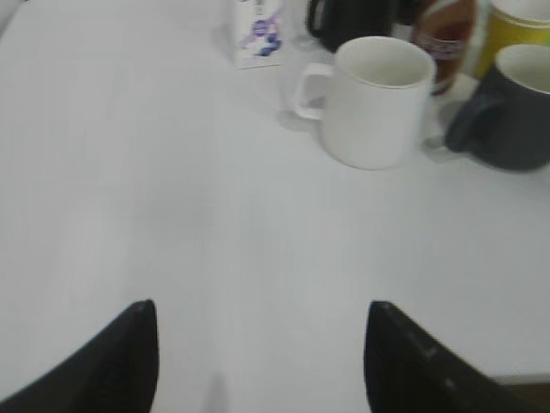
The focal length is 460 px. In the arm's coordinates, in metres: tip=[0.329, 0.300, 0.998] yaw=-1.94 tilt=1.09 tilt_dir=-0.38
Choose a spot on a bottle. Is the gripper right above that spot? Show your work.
Bottle: pixel (444, 27)
Going straight down, the gripper lands: below the image
Gap right in the image: about 0.186 m
Gap up in the image: about 0.381 m
Image right, in the arm's axes = (cos(yaw), sin(yaw)) = (cos(-1.94), sin(-1.94)) = (-0.361, -0.933)
Image up, in the arm's axes = (-sin(yaw), cos(yaw)) = (0.933, -0.361)
Move = gap right * image right + gap up * image up = 0.186 * (-0.361, -0.933) + 0.381 * (0.933, -0.361) = (0.288, -0.311) m
Goal = tip + move = (0.329, 0.300) + (0.288, -0.311) = (0.617, -0.011) m
Distance to move = sqrt(0.288^2 + (-0.311)^2) = 0.424 m
Lined up (within 0.02 m)? 0.424 >= 0.02, so no
